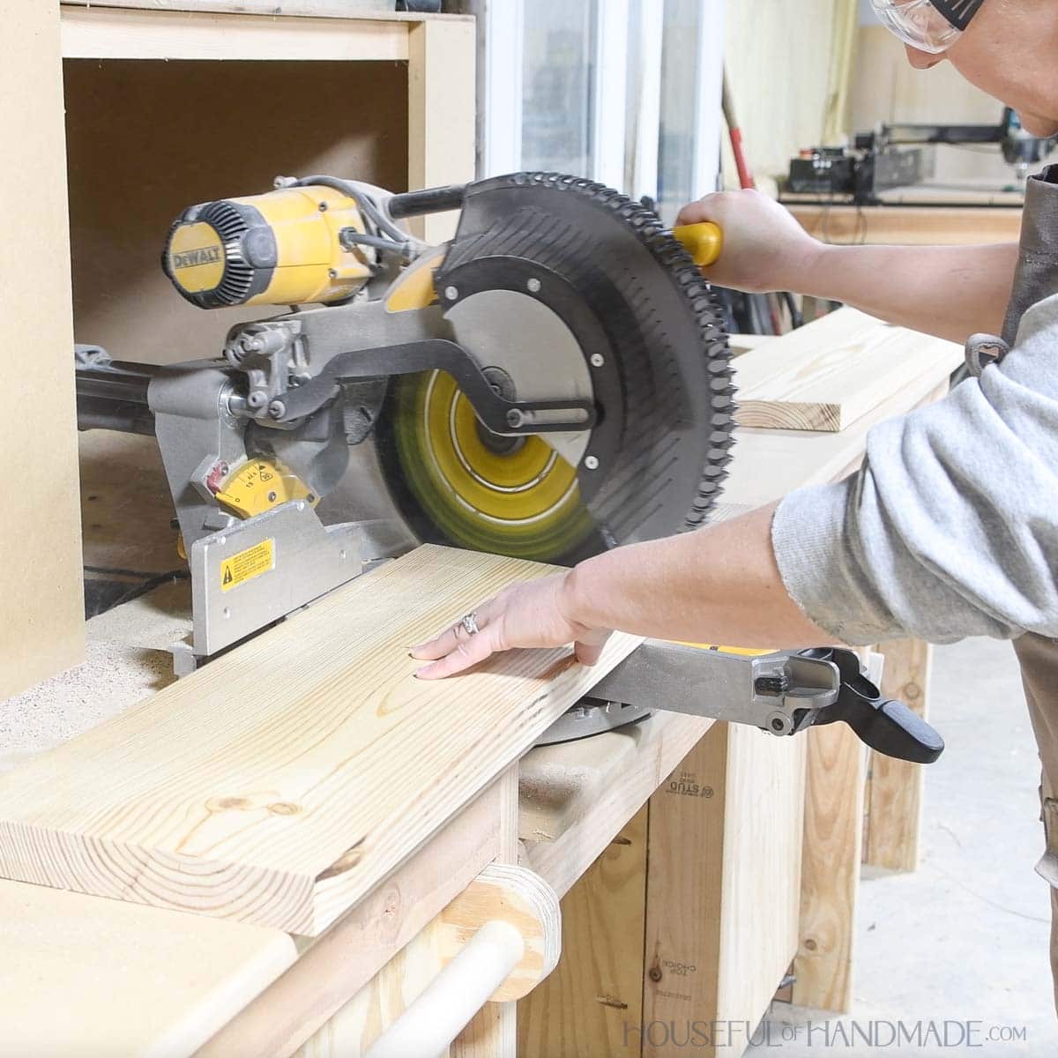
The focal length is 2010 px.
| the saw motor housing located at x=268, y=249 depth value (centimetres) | 156.6 |
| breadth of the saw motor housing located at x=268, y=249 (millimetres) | 87 |
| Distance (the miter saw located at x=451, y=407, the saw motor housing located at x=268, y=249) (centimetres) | 19.4 |
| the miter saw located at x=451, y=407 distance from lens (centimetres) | 162.3 |
